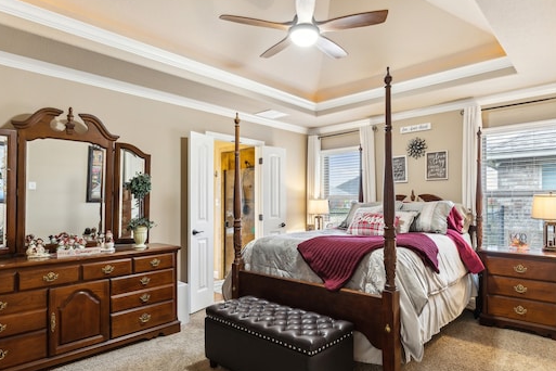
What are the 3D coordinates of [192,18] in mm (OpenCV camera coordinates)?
(-788, -1546, 3410)

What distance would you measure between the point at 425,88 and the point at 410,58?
15.4 inches

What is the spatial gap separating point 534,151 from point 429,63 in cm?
152

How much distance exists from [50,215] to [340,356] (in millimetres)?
2799

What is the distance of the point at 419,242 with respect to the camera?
279cm

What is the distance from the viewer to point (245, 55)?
3968 millimetres

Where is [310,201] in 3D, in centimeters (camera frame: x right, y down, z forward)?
(52, 25, 550)

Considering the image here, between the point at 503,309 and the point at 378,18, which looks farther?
the point at 503,309

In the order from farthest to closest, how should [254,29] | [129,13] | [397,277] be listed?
[254,29] → [129,13] → [397,277]

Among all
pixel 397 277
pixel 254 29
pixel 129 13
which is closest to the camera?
pixel 397 277

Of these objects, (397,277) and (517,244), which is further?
(517,244)

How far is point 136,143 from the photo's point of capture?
156 inches

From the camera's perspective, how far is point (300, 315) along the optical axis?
2.45 meters

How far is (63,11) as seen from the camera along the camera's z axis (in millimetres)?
2935

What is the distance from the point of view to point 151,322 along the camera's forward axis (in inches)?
131

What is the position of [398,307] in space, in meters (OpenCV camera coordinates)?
(0.78, 0.79, 2.20)

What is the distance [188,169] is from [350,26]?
2471 mm

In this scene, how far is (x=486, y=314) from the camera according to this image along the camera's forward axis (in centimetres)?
340

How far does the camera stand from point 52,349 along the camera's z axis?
277 cm

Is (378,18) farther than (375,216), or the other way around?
(375,216)

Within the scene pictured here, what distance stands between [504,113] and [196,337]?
4.13 meters

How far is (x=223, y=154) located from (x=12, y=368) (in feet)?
13.1

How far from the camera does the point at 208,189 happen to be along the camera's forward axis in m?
4.43
